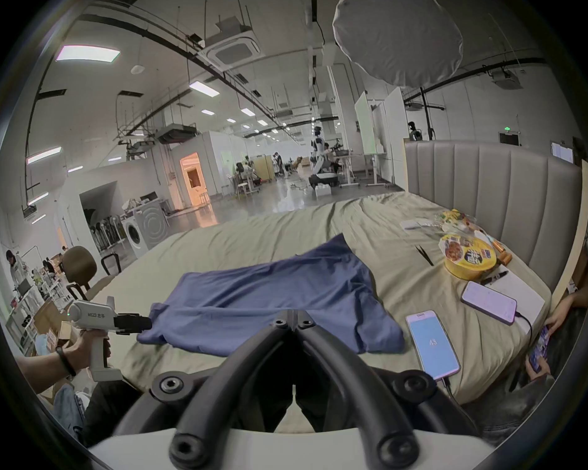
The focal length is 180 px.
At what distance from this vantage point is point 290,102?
6.77 metres

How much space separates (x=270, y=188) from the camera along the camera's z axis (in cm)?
620.6

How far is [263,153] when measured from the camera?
24.327 ft

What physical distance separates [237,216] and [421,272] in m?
3.72

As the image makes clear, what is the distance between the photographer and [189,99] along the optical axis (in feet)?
16.92

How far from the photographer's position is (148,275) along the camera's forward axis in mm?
687

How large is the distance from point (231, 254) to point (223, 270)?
0.427 feet

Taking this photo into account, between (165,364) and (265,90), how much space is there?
9505mm

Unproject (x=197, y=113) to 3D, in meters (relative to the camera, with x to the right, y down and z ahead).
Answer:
(-4.321, -5.444, 5.943)

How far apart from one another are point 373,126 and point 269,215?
342.4cm

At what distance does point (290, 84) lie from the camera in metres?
6.22

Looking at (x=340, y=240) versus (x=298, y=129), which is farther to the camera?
(x=298, y=129)

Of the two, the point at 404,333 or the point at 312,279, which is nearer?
the point at 404,333

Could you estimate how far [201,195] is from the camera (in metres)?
6.85

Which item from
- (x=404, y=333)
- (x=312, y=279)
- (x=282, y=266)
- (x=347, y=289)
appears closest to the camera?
(x=404, y=333)

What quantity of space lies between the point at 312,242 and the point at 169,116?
28.761 ft

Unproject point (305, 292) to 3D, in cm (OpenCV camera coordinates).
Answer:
(2.9, 14.7, 43.7)

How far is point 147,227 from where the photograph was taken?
6.961 feet

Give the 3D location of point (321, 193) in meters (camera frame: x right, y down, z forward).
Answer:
(0.560, -0.856, 3.564)

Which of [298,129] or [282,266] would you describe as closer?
[282,266]

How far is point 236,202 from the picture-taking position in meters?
5.24

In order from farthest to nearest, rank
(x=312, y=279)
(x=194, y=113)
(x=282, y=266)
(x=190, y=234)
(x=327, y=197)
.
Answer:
(x=194, y=113) > (x=327, y=197) > (x=190, y=234) > (x=282, y=266) > (x=312, y=279)

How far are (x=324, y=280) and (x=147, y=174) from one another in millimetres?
8891
